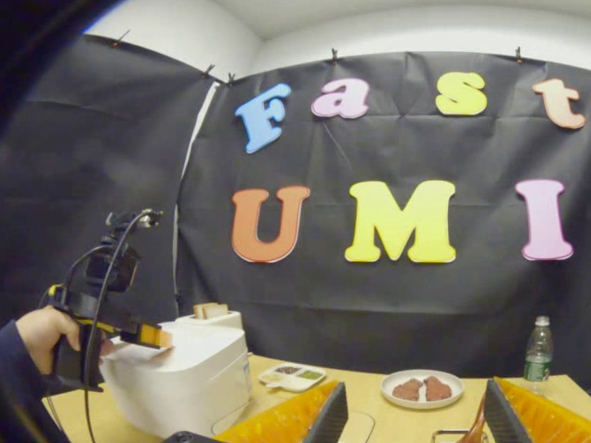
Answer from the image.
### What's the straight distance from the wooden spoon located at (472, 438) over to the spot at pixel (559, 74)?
That's roughly 142.0 cm.

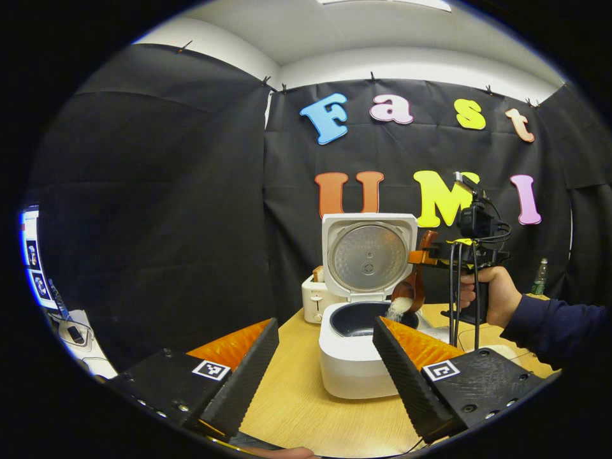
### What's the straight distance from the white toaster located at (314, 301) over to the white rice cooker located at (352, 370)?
That's roughly 38.8 cm.

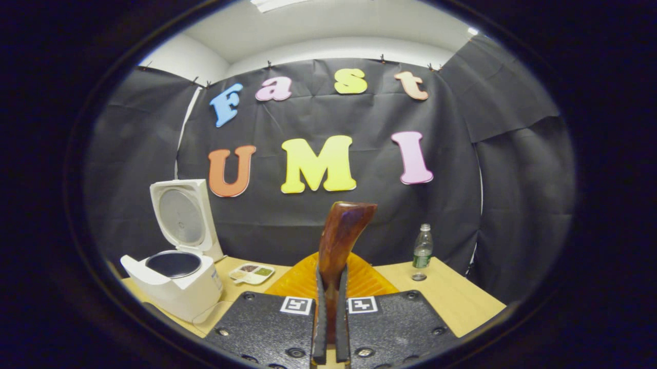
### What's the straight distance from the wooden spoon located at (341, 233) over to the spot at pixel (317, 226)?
That's roughly 65.0 cm.

